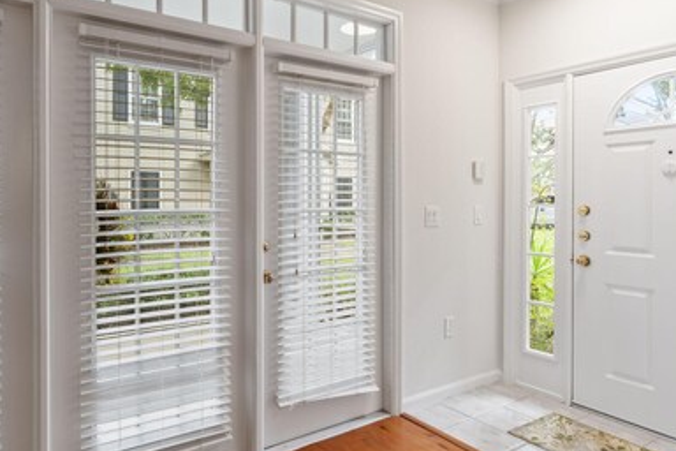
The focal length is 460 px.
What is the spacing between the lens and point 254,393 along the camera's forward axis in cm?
217

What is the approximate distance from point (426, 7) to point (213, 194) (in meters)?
1.78

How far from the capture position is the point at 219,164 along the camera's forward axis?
202cm

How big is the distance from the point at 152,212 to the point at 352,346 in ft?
4.40

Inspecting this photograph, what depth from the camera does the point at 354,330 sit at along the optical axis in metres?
2.62

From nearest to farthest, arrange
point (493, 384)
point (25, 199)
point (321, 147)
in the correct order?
point (25, 199) → point (321, 147) → point (493, 384)

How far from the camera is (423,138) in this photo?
2865 millimetres

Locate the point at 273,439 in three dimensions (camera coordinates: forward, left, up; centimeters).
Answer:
(233, 34, -104)

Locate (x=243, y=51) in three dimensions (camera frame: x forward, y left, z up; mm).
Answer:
(2067, 446, 810)

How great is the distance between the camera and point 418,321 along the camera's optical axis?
2.92 meters

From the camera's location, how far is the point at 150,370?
1862mm

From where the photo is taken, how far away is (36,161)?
1.49 metres

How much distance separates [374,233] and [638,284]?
55.6 inches

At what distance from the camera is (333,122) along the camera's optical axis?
8.03 feet

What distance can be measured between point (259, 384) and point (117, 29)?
1677 mm

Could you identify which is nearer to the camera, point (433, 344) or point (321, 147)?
point (321, 147)

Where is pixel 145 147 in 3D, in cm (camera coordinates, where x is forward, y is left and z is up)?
(178, 80, 32)

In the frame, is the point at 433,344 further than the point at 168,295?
Yes

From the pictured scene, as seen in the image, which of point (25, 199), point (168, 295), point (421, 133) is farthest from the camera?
point (421, 133)

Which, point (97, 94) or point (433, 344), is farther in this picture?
point (433, 344)

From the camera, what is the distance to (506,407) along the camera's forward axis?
3.02 meters

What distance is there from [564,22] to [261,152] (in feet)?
6.87

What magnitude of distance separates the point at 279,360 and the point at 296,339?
0.14 meters
